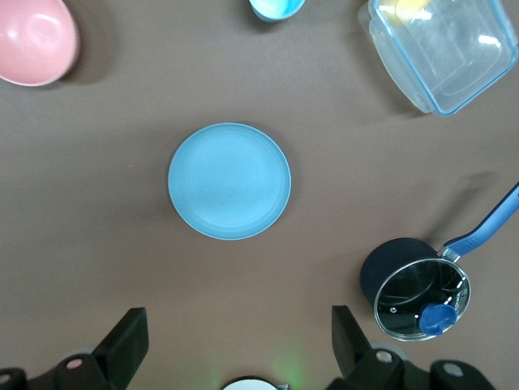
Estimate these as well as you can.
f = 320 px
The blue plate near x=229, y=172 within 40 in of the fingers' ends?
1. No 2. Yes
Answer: 2
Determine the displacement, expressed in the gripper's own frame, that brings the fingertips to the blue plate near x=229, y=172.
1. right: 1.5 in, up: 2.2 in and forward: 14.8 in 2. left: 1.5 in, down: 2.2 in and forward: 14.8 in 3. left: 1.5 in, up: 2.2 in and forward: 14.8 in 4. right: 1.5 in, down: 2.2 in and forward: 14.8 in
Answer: 3
